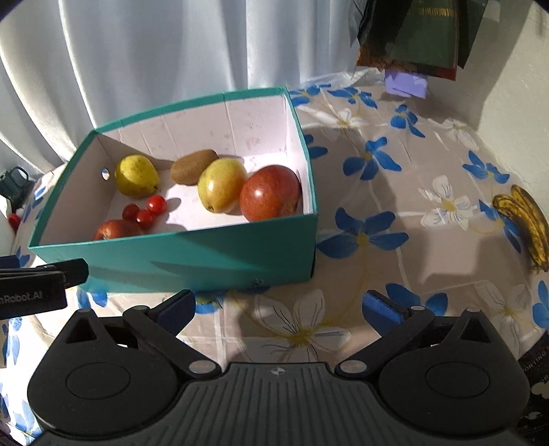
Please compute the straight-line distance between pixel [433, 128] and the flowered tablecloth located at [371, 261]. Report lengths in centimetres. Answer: Roughly 33.7 centimetres.
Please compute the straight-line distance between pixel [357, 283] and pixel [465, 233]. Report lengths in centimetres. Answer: Roughly 17.2 centimetres.
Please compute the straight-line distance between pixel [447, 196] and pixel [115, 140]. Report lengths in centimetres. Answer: Roughly 48.9 centimetres.
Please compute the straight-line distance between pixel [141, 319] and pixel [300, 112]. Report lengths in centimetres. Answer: Roughly 44.5 centimetres.
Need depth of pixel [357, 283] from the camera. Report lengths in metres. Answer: I'd estimate 0.249 metres.
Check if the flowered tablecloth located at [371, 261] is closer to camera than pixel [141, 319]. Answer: No.
